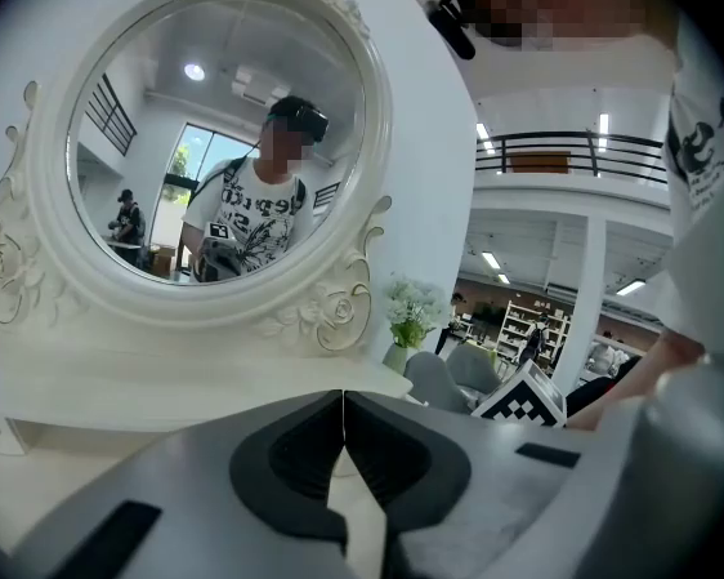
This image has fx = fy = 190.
- distance camera to the surface at [278, 350]: 0.28 m.
- deeper of the surface at [389, 248] and the surface at [492, 410]: The surface at [389, 248].
- distance from the surface at [349, 360] to the surface at [398, 352]: 0.12 m.
- lens-to-surface at [190, 364] distance: 0.19 m.
